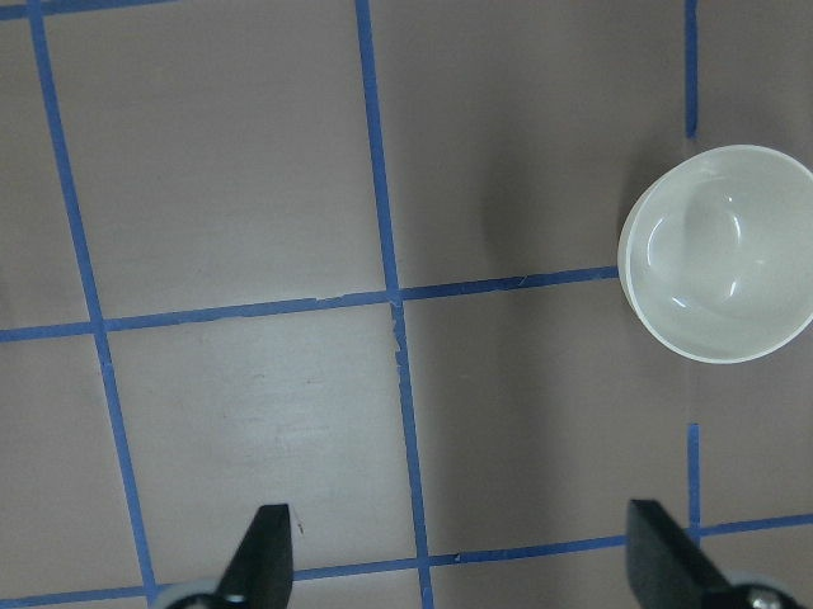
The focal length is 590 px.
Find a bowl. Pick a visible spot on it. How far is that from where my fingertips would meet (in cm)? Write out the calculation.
Where the fingertips would meet: at (455, 517), depth ≈ 16.0 cm
Bowl: at (715, 248), depth ≈ 46.3 cm
Forward = object depth - fingertip depth = 46.3 - 16.0 = 30.3 cm
Right of the fingertips ≈ 22.8 cm
Down from the fingertips ≈ -10.4 cm
Total distance = √(forward² + right² + down²) = √(30.3² + 22.8² + (-10.4)²) = 39.3 cm
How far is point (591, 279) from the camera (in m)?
0.476
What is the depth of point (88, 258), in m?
0.462
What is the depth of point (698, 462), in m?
0.507
